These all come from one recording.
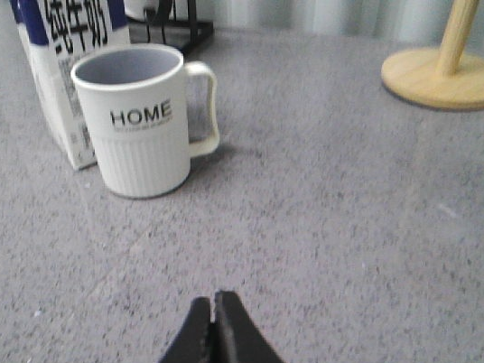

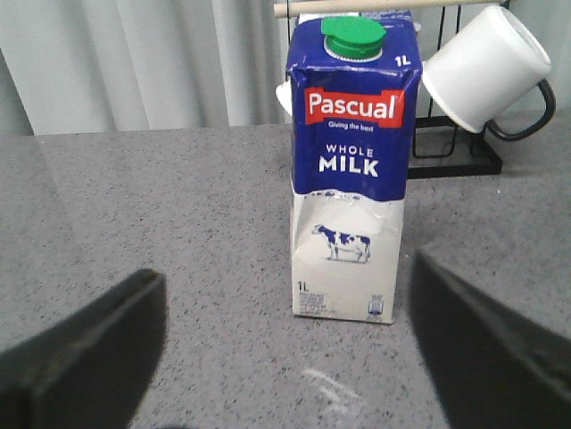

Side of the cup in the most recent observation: right.
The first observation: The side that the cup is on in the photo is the left.
